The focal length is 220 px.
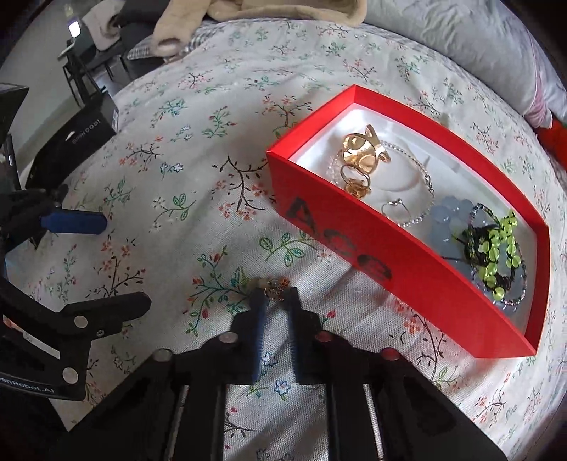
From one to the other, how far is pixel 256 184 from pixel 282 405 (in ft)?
0.47

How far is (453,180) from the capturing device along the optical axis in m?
0.10

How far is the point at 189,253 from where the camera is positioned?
134 millimetres

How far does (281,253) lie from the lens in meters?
0.13

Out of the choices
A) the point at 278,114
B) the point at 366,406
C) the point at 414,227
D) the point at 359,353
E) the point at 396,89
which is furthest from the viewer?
the point at 396,89

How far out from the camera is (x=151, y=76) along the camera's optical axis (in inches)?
11.34

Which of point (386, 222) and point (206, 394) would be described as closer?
point (206, 394)

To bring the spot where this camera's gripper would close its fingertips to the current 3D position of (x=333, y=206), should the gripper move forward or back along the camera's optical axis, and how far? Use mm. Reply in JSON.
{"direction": "back", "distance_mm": 36}

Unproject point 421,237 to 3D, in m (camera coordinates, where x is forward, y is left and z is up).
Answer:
(0.089, -0.070, 0.001)

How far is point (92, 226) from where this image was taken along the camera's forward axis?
13.0 cm

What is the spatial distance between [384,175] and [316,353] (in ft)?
0.33

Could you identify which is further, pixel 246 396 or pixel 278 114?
pixel 278 114

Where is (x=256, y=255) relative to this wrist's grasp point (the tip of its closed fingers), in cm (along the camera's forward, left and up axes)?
(0.3, 1.4, 2.7)

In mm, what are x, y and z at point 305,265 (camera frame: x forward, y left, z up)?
(129, -17, -15)

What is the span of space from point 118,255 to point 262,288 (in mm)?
114

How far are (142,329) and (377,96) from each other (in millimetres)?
217

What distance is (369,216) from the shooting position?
80mm

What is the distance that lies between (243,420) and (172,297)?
0.282 feet

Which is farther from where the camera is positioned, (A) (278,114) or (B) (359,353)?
(A) (278,114)

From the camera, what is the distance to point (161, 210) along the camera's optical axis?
0.488 ft

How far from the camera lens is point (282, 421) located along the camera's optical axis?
8.9 cm

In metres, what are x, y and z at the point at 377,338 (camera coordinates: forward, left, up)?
(0.105, -0.057, -0.055)

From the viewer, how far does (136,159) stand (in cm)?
17.2

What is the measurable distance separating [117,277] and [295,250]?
5.09 inches

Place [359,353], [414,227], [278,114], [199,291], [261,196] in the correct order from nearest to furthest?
[359,353] < [414,227] < [199,291] < [261,196] < [278,114]

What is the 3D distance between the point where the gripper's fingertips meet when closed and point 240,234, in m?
0.05

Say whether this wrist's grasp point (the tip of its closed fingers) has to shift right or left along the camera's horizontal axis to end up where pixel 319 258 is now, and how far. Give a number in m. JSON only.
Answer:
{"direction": "right", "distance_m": 0.025}
